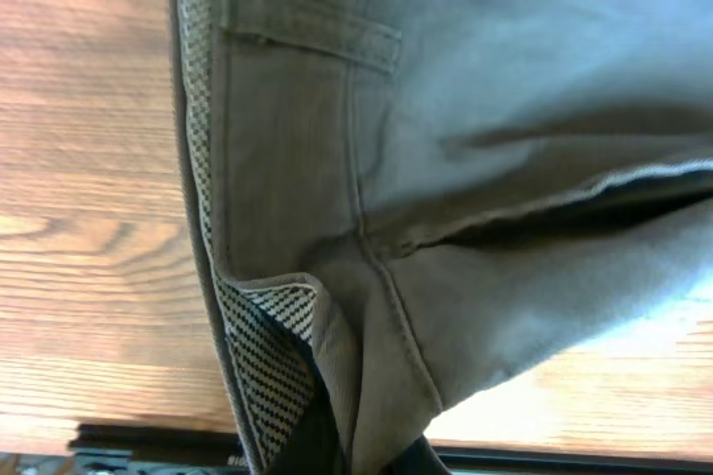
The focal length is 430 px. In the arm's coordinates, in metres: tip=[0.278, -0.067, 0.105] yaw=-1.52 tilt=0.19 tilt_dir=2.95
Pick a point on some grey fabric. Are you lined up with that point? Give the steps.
Grey fabric: pixel (489, 185)
Going straight down, the gripper lands at: (371, 163)
Offset right in the image: about 0.052 m
Offset up in the image: about -0.009 m
Image right, in the arm's axes = (cos(yaw), sin(yaw)) = (cos(-1.52), sin(-1.52)) = (0.051, -0.999)
Image up, in the arm's axes = (-sin(yaw), cos(yaw)) = (0.999, 0.051)
Move = offset right * image right + offset up * image up = 0.052 * (0.051, -0.999) + (-0.009) * (0.999, 0.051) = (-0.006, -0.052) m
New position = tip + move = (0.278, -0.067) + (-0.006, -0.052) = (0.272, -0.119) m
Length of the move = sqrt((-0.006)^2 + (-0.052)^2) = 0.052 m
Lined up (within 0.02 m)? 0.052 >= 0.02, so no
